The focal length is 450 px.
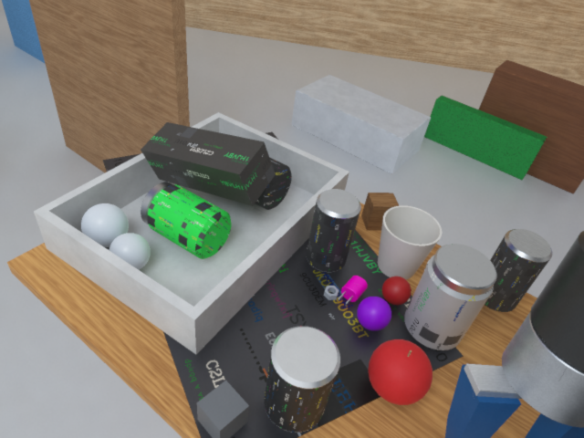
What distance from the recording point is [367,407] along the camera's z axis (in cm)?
55.5

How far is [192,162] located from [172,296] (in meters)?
0.23

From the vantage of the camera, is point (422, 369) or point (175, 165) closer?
point (422, 369)

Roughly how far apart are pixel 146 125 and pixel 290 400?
1463mm

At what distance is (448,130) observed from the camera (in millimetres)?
2632

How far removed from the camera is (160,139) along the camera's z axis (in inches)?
29.34

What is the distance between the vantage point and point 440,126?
2.65 m

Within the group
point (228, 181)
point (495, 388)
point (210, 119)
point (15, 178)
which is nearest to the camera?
point (495, 388)

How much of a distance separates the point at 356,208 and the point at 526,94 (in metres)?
2.16

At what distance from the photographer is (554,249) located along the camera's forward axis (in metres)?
2.09

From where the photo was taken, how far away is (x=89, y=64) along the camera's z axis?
175.0 centimetres

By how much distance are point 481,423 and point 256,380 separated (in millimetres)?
320

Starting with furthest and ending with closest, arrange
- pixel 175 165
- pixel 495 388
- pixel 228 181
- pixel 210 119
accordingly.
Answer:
pixel 210 119
pixel 175 165
pixel 228 181
pixel 495 388

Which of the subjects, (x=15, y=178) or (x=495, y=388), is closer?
(x=495, y=388)

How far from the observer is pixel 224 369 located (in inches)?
22.43

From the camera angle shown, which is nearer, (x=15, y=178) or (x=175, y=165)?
(x=175, y=165)

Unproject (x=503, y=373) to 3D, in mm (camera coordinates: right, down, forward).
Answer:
(140, 102, 297)

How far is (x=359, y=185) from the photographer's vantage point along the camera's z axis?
229.4 centimetres

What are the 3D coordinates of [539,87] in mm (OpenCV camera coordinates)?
(1274, -678, 2313)

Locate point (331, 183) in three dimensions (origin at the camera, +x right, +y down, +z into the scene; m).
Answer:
(0.068, -0.060, 0.765)

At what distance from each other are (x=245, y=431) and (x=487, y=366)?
318 millimetres

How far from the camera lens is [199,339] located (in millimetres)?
568

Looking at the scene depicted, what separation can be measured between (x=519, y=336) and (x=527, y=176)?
2.57 metres
